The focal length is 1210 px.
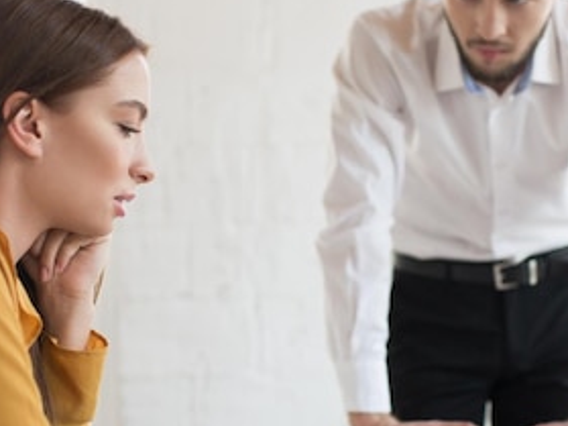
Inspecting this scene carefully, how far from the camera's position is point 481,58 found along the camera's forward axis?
1953 mm

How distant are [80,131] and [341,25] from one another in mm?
1827

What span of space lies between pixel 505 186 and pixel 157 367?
1.17m

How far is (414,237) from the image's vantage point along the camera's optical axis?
2.14 m

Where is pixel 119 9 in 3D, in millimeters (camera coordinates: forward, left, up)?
(2960, 403, 497)

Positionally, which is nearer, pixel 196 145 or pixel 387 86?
pixel 387 86

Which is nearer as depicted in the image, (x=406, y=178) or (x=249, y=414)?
(x=406, y=178)

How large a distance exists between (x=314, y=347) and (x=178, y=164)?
0.56 meters

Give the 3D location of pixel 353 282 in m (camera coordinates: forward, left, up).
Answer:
(1.93, -0.11, -0.11)

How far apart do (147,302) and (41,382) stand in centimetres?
161

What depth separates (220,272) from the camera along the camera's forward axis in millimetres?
2942

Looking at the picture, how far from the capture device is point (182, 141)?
2.94 m

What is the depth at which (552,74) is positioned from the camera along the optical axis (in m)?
2.05

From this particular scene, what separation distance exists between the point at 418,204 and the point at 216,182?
89 cm

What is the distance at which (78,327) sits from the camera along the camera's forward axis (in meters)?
1.38

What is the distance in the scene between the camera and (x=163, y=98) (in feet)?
9.65

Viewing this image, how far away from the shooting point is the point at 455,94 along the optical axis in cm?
210

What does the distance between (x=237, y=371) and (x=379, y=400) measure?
44.0 inches

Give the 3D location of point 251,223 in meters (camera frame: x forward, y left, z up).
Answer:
(2.95, 0.08, -0.02)

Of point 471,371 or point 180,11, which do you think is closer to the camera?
point 471,371

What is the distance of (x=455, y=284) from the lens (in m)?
2.08
